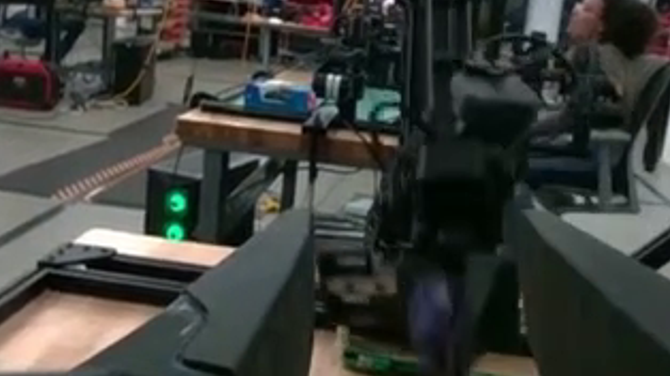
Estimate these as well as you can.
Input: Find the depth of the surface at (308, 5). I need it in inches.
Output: 214.9
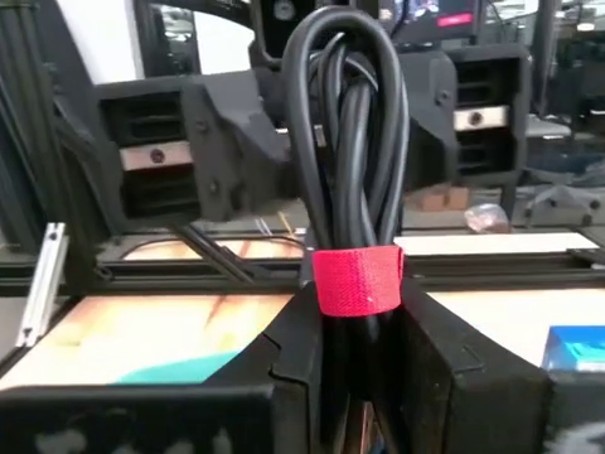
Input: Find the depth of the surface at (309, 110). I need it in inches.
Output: 3.5
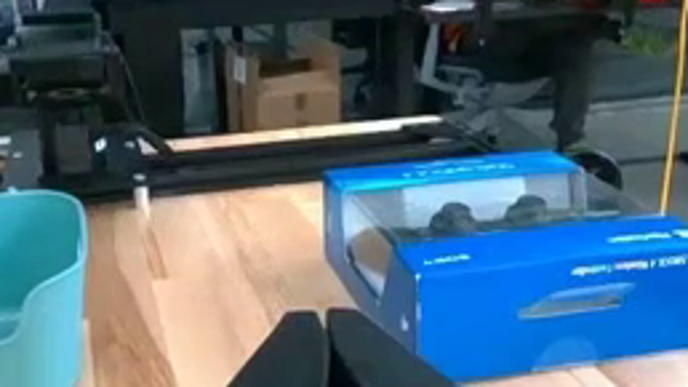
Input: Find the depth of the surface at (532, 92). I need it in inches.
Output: 147.5
